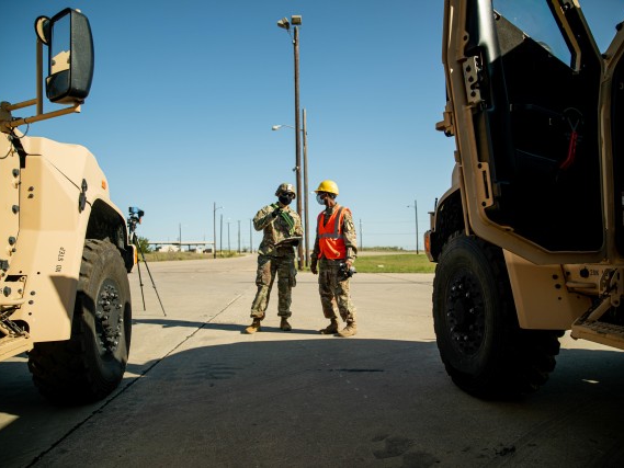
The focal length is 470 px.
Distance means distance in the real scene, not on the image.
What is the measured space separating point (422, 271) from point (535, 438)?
18.6m

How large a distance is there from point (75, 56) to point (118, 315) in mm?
1926

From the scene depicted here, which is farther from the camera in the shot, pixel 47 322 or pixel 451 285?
pixel 451 285

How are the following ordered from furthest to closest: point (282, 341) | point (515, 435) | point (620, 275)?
point (282, 341)
point (515, 435)
point (620, 275)

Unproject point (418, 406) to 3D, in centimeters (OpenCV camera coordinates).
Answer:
(68, 111, 305)

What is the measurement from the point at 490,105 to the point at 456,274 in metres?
1.27

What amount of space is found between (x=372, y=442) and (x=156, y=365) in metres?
2.51

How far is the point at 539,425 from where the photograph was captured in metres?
2.66

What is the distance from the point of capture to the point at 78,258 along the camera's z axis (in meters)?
2.82

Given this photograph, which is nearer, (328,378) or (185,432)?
(185,432)

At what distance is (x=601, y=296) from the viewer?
2.17 meters

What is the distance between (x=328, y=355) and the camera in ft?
15.3

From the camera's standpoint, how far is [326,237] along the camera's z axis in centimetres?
615

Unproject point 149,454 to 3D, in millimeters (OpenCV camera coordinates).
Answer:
(-808, 1097, 2338)

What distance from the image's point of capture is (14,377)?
3856mm

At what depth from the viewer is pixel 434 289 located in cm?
369

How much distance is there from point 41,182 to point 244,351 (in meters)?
2.79

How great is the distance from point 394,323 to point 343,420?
3.89 m

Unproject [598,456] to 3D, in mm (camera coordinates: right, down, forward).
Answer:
(1347, 1049, 2250)

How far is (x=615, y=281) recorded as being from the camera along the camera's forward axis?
2106mm

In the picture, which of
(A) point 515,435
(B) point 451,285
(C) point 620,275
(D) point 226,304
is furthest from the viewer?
(D) point 226,304

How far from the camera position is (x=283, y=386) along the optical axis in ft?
11.6

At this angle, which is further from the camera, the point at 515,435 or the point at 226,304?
the point at 226,304
